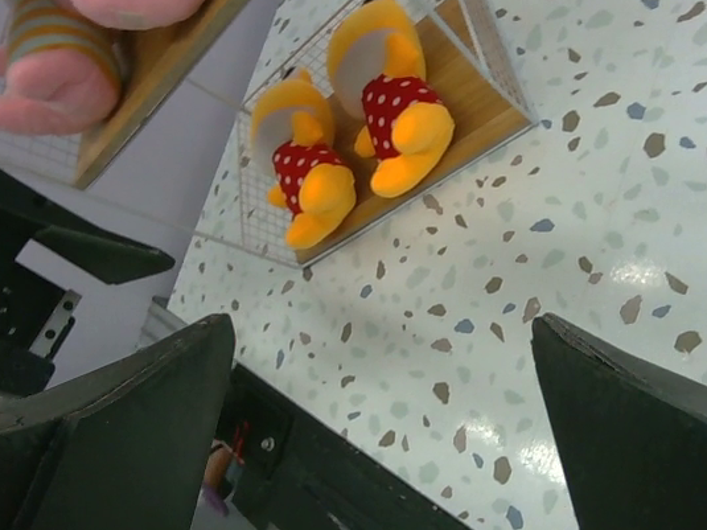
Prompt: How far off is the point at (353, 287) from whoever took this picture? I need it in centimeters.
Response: ~52.9cm

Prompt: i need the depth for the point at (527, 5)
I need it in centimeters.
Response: ~46.3cm

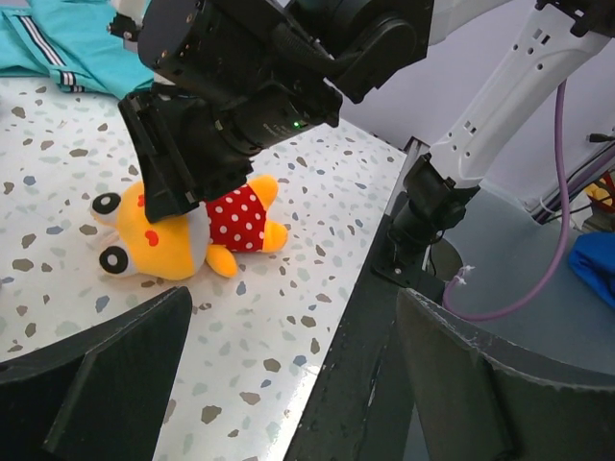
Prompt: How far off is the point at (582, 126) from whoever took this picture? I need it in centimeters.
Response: ~65.3cm

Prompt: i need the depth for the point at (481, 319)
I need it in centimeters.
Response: ~52.6cm

